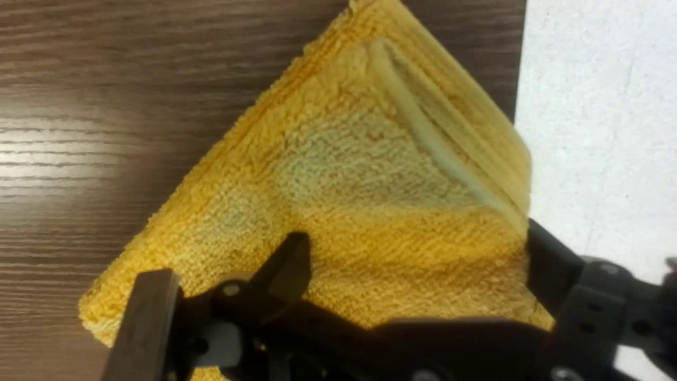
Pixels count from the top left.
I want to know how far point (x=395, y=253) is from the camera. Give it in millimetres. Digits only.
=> 140
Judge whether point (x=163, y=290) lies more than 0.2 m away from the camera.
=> No.
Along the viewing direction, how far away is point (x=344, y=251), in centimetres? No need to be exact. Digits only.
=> 14
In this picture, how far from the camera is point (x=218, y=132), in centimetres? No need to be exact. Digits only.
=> 15
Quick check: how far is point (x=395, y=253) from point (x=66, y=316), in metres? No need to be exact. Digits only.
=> 0.17
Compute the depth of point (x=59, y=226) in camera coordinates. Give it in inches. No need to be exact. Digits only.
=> 7
